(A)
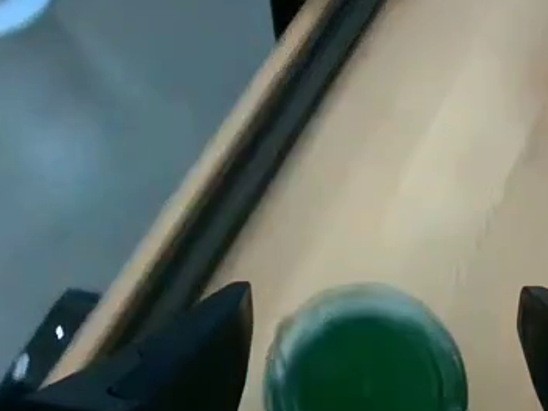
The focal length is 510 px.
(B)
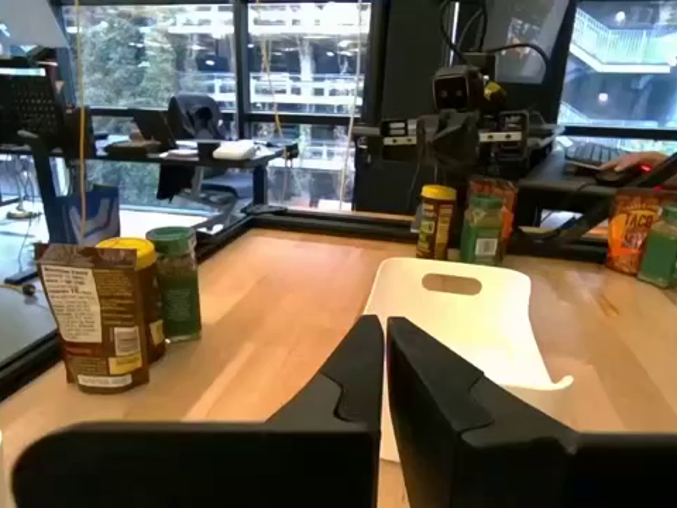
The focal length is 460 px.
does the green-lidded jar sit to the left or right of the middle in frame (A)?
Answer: Right.
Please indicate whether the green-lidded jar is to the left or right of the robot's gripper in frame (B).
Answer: Left.
